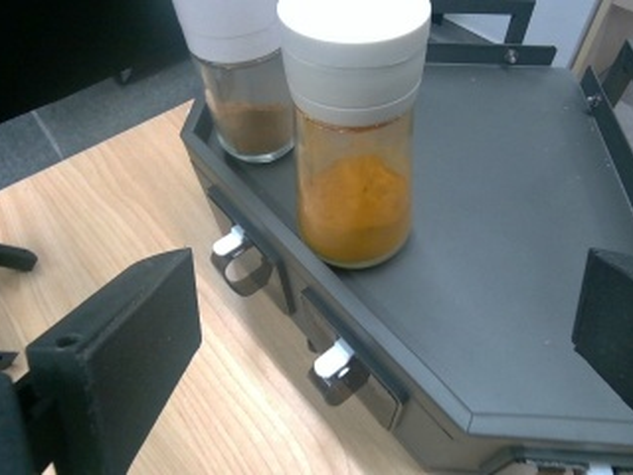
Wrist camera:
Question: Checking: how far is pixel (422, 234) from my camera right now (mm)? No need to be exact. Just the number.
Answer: 249

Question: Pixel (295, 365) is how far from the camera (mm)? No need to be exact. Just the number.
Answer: 334

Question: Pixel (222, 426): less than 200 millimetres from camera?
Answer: No.

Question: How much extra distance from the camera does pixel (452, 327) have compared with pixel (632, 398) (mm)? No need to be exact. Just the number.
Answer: 138

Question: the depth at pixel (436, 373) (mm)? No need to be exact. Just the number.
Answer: 202

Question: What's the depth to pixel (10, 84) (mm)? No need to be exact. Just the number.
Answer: 1341

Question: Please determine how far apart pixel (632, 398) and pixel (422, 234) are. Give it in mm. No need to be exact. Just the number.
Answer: 176

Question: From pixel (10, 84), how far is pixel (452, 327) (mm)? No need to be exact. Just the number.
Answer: 1569

